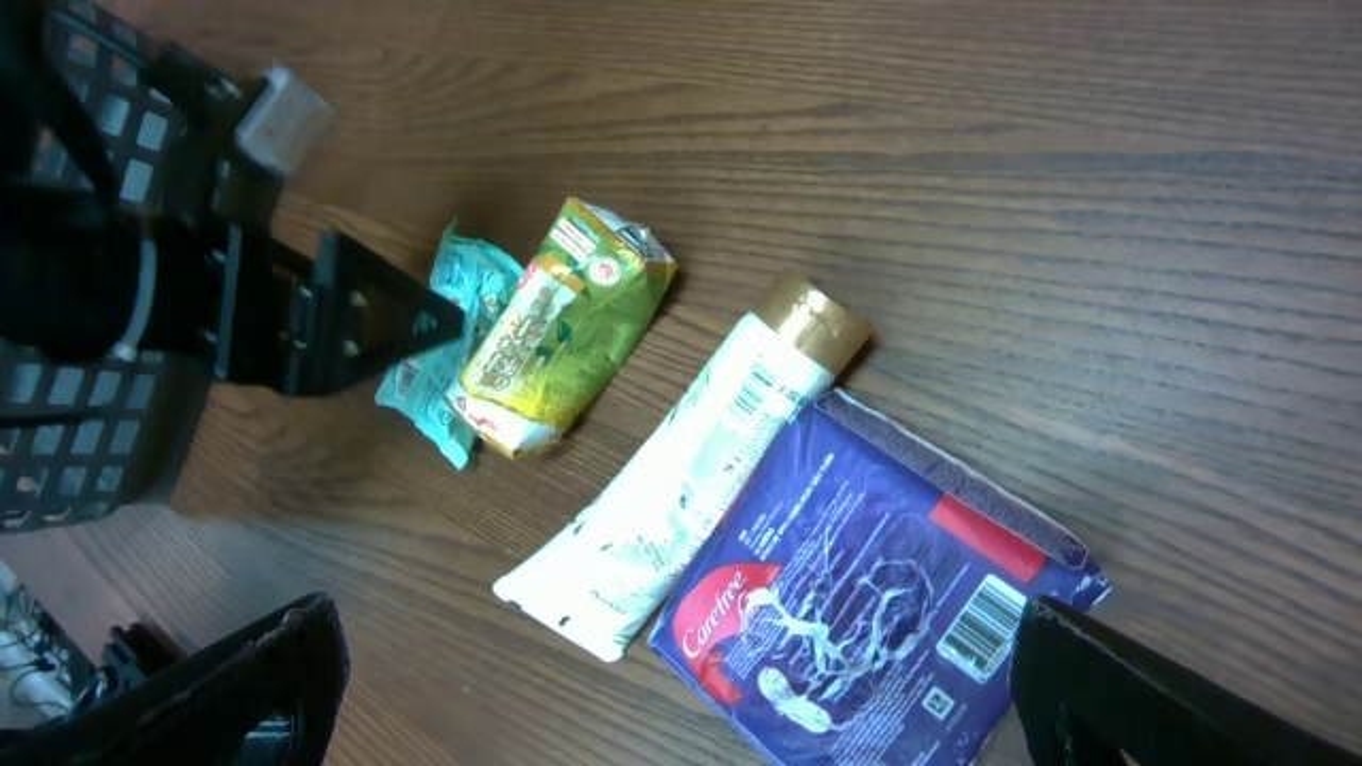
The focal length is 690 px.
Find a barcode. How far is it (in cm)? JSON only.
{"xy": [975, 641], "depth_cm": 23.0}
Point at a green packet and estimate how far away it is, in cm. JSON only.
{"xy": [475, 275], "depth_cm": 39.6}
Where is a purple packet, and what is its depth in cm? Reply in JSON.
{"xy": [862, 577], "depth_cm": 24.7}
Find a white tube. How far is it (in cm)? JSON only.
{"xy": [588, 586], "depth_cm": 31.6}
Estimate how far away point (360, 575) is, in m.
0.448
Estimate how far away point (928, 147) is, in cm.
31.7
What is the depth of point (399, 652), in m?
0.424
